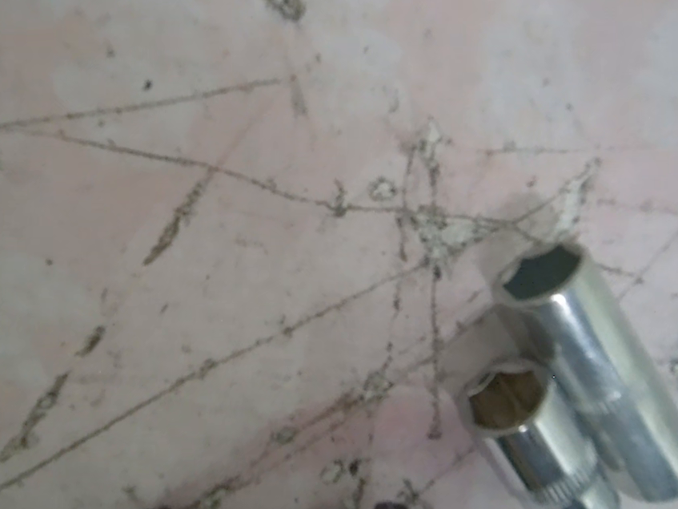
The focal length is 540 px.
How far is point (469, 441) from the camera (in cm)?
10.7
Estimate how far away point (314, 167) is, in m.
0.094
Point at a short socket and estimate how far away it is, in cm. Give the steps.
Position in the image: (515, 407)
Edge pixels: (504, 482), (582, 429)
Size in the image = sqrt((582 - 504)^2 + (482 - 429)^2) = 94 px
Physical size: about 1.6 cm
Depth = focal length * physical size / size in the image = 540 * 1.6 / 94 = 9.2 cm
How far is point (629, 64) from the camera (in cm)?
10.3
